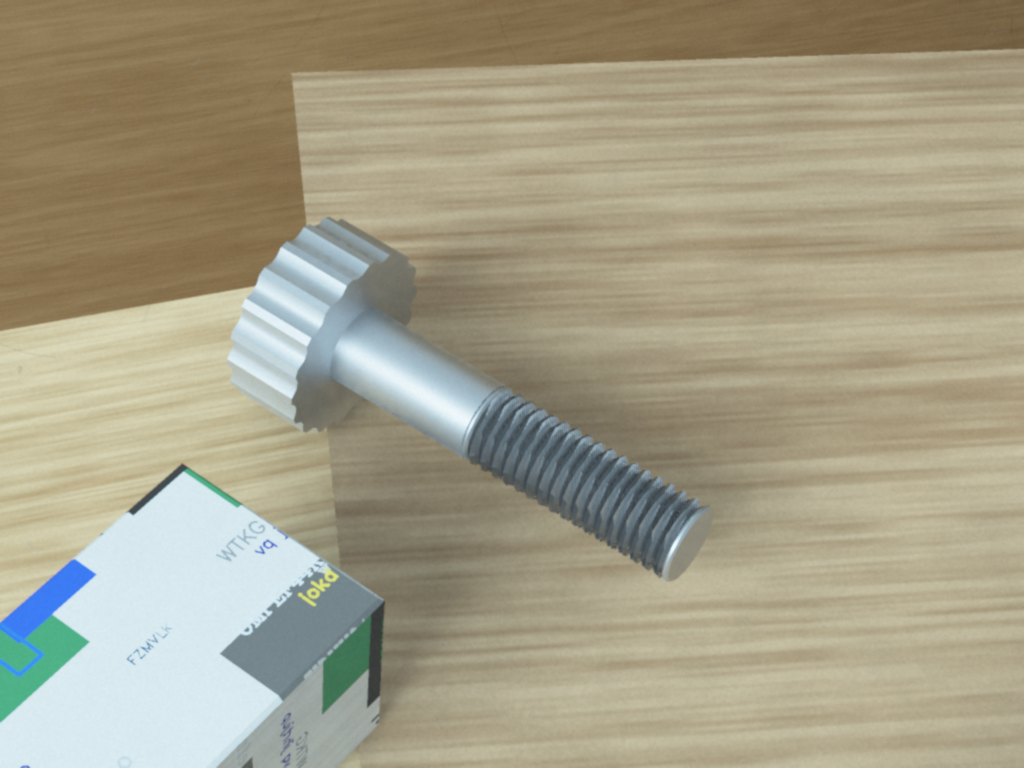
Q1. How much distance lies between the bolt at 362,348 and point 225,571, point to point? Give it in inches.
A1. 2.6 inches.

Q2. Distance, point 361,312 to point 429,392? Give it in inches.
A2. 0.9 inches.

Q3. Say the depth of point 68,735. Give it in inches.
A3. 15.0 inches.

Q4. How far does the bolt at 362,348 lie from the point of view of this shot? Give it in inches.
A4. 17.9 inches.

